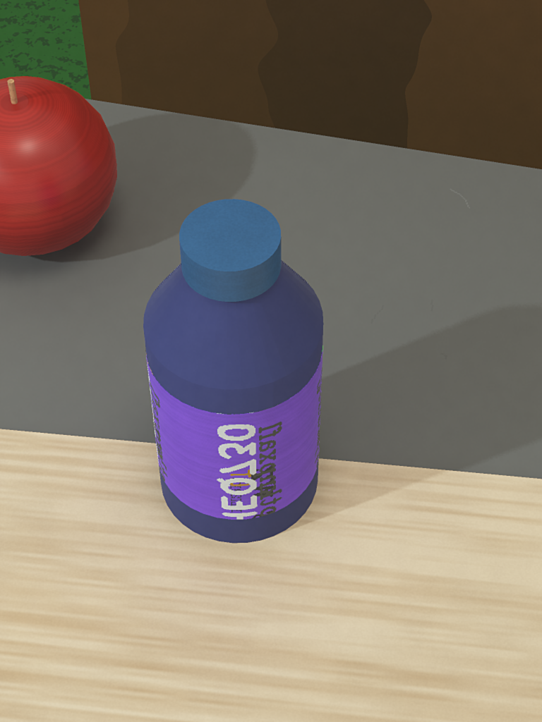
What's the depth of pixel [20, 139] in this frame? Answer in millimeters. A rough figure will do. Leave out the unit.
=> 543
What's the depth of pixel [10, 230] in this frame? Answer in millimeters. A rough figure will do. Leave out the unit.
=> 554
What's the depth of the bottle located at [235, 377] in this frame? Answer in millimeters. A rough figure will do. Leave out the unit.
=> 432
